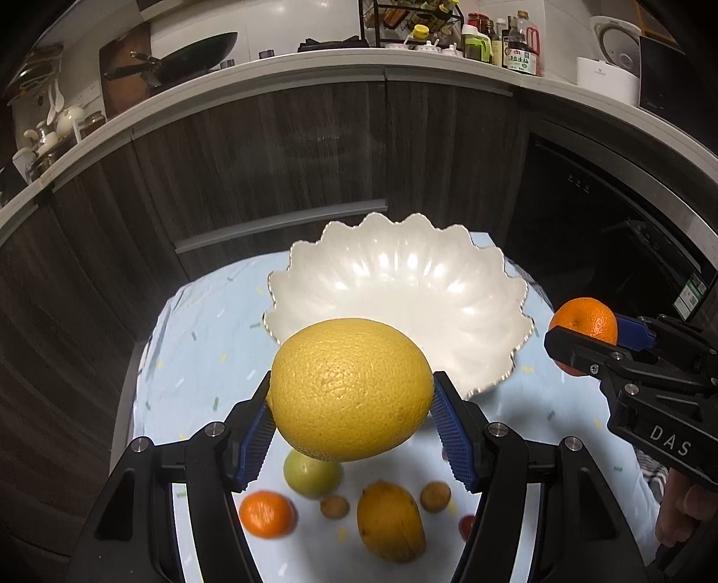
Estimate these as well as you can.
What distance separates the white bowl @ (399, 287) from the camera?
a) 13.8 cm
b) 22.4 cm
c) 58.8 cm
d) 36.3 cm
Answer: d
From the camera, how far is the big yellow lemon @ (352, 389)?
a) 22.5 cm
b) 7.5 cm
c) 13.0 cm
Answer: b
I'd like to know which is nearer the camera: point (328, 527) or point (530, 345).
a) point (328, 527)
b) point (530, 345)
Answer: a
From the big yellow lemon @ (352, 389), how far is the green fruit @ (312, 476)?
a) 6.9 cm
b) 33.5 cm
c) 15.2 cm
d) 73.6 cm
Answer: c
